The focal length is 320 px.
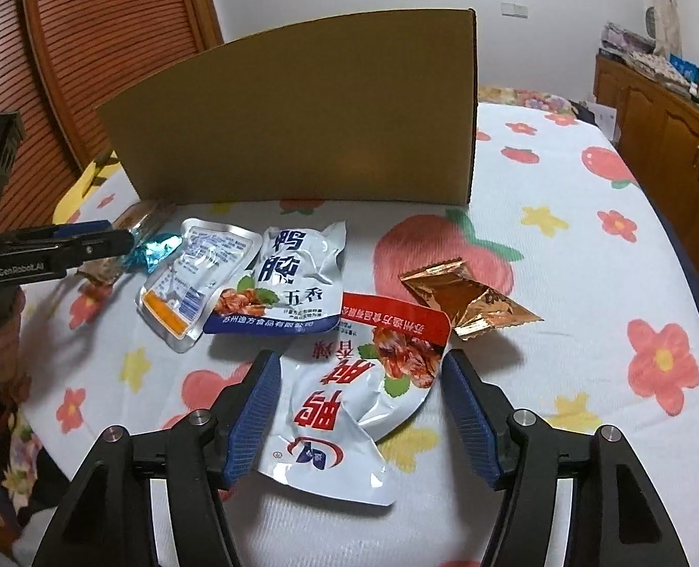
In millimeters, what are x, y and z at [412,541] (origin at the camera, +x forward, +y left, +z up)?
(80, -21, -90)

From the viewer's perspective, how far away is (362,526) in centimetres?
8.7

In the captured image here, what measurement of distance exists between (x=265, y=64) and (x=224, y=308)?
0.135 m

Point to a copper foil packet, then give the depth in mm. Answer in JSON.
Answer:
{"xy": [467, 299], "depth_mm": 118}

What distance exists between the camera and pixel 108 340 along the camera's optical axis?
0.536 ft

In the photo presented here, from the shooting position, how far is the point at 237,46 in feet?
0.436

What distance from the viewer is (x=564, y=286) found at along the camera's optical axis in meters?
0.138

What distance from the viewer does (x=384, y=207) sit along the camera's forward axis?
0.663 feet

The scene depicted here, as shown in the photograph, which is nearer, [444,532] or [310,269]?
[444,532]

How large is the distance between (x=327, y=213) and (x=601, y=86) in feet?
7.373

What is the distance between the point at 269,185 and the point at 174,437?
0.189m

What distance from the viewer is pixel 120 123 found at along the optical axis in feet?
0.621

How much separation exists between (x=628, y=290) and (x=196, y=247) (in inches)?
10.18

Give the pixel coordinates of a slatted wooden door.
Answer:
(102, 38)

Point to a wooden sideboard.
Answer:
(687, 140)

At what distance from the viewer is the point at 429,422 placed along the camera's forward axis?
110 mm

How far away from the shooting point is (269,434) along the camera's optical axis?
10.5 cm

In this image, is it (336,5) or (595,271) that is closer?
(595,271)

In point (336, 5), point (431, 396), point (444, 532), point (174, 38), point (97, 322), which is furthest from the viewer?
point (336, 5)

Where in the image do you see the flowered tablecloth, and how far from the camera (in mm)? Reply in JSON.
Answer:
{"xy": [600, 253], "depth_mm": 147}

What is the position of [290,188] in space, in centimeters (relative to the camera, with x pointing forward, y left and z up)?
(21.6, 4.2, 6.8)
